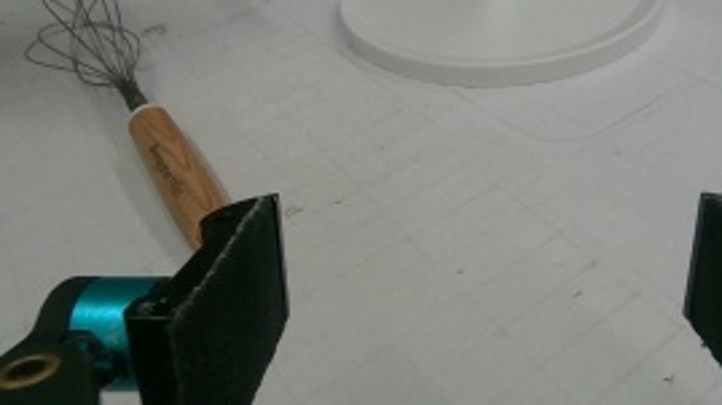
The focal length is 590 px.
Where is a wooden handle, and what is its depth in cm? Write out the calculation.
Pixel: (191, 191)
Endpoints: (157, 184), (200, 158)
Apparent span = √((200 - 157)² + (184 - 158)²) = 50 px
Real span ≈ 2.2 cm
Depth = focal length · real span / apparent span = 590 · 2.2 / 50 = 26.0 cm
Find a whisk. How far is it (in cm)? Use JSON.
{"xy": [89, 46], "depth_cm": 40.2}
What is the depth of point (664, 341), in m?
0.195
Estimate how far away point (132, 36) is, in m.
0.408
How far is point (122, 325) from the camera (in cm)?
7.0
